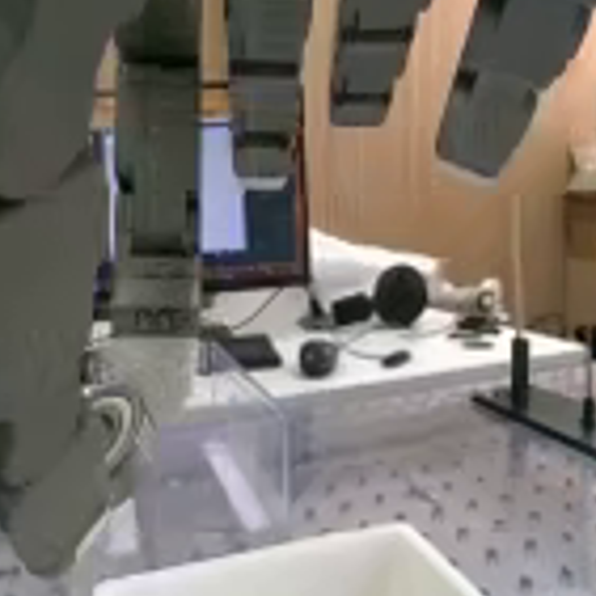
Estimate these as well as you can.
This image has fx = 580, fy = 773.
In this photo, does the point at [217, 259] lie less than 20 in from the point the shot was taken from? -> No.
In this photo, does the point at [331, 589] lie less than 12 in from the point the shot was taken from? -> Yes.
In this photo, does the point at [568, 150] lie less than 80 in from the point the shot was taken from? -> No.
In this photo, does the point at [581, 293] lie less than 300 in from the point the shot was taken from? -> Yes.
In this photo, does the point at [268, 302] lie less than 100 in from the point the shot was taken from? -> Yes.
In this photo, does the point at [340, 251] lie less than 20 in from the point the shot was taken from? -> No.
